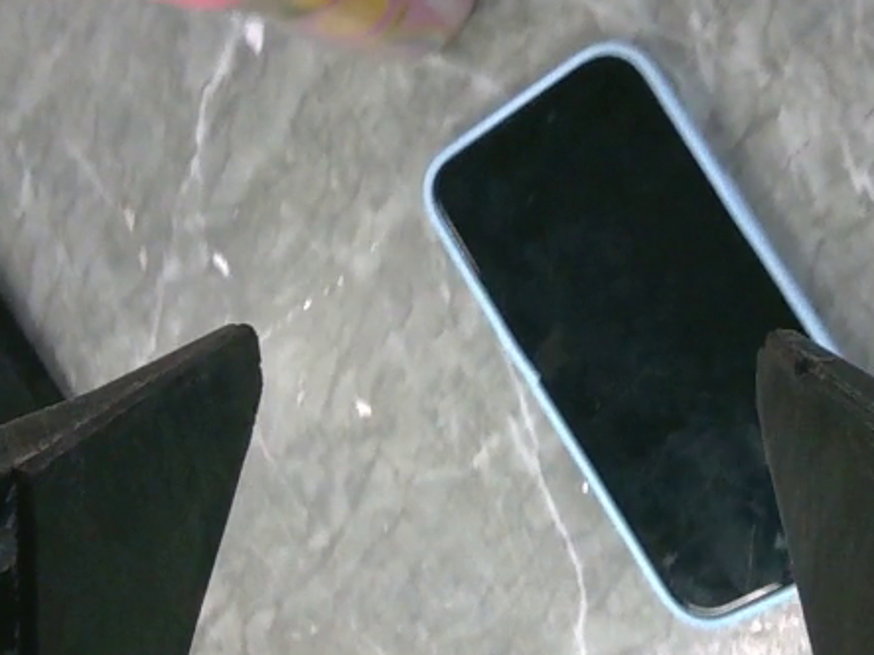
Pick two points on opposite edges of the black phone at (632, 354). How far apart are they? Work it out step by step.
Physical size: about 7.4 cm
Edges: (547, 408), (779, 262)
Size in pixels = sqrt((779 - 547)^2 + (408 - 262)^2) = 274 px
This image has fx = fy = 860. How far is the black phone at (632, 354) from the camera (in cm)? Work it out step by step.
Distance = focal length * physical size / size in pixels = 860 * 7.4 / 274 = 23.2 cm
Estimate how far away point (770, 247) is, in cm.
22.1
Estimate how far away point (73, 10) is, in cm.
28.9
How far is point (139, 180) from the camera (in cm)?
28.7
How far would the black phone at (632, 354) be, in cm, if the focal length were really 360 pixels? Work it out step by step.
Distance = focal length * physical size / size in pixels = 360 * 7.4 / 274 = 9.7 cm
